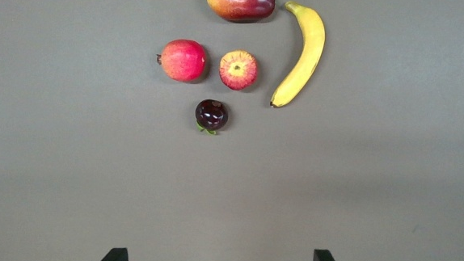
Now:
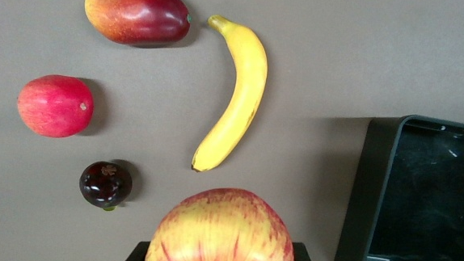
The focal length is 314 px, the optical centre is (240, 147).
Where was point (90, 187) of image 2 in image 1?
[203, 115]
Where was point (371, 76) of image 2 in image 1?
[393, 43]
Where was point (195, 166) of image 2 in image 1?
[273, 102]
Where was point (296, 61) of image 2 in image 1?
[342, 33]
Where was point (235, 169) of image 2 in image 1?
[298, 107]
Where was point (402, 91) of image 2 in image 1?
[414, 53]
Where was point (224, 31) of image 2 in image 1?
[296, 11]
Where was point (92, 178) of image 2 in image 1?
[204, 109]
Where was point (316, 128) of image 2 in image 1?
[355, 78]
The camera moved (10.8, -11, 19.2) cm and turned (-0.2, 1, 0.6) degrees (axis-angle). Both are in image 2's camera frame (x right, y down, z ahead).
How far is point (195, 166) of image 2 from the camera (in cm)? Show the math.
In image 1: (273, 102)
Lens distortion: small
Corrected for the turn = (273, 102) rotated by (0.2, -1, -0.6) degrees = (267, 101)
Shift in x = 267 − 195 = 72 px
Pixels from centre = 267 − 240 = 27 px
Depth = (focal length × move right − pixels from centre × move ahead) ÷ shift = (314 × 10.8 − 27 × 19.2) ÷ 72 = (3391.2 − 518.4) ÷ 72 = 2872.8 ÷ 72 = 39.9 cm
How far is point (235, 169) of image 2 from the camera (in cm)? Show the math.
In image 1: (298, 107)
Lens distortion: small
Corrected for the turn = (298, 107) rotated by (0.2, -1, -0.6) degrees = (292, 105)
Shift in y = 105 − 169 = -64 px
Pixels from centre = 105 − 147 = -42 px
Depth = (focal length × move down − pixels from centre × move ahead) ÷ shift = (314 × (-11) − (-42) × 19.2) ÷ (-64) = (-3454 − (-806.4)) ÷ (-64) = -2647.6 ÷ (-64) = 41.4 cm
